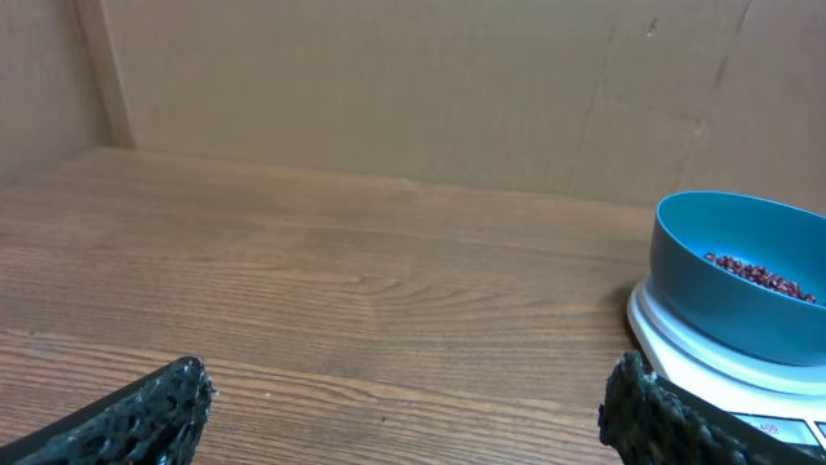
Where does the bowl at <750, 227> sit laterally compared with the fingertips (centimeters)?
30.1 centimeters right to line up with the bowl at <750, 227>.
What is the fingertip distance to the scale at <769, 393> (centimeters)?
31.1 centimeters.
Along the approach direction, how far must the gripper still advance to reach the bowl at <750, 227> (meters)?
Approx. 0.266 meters.
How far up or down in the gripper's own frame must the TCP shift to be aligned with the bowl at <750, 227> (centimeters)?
The up/down offset of the bowl at <750, 227> from the tool axis, in the gripper frame, is 8.7 centimeters down.
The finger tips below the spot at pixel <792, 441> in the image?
No.
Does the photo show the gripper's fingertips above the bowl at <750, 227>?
No.
